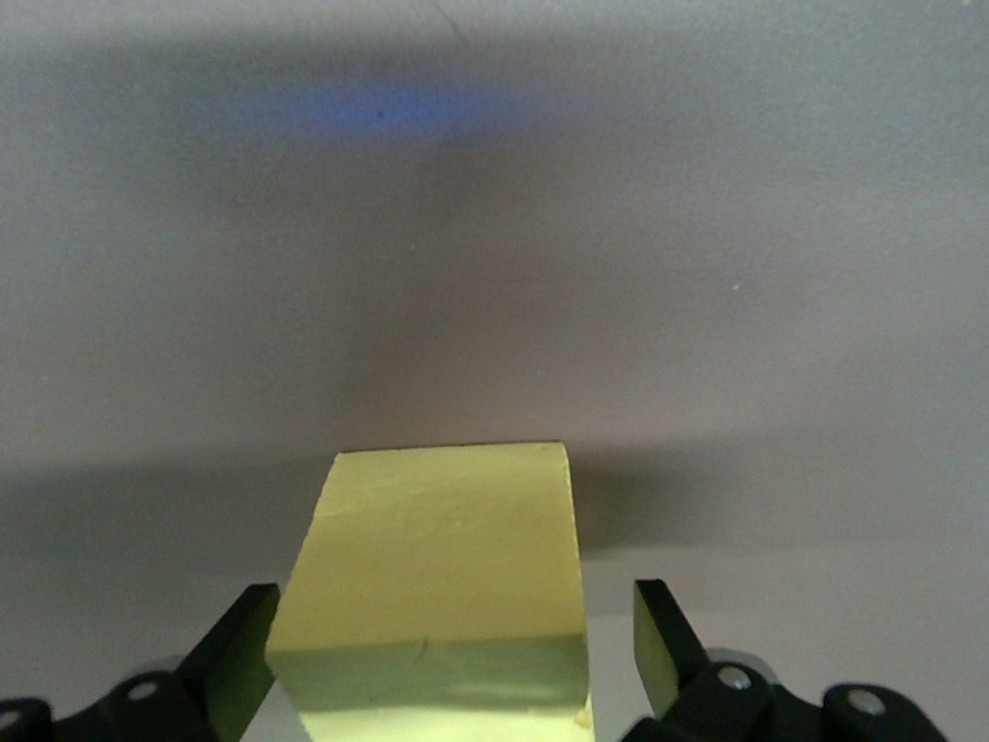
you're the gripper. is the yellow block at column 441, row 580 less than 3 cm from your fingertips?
no
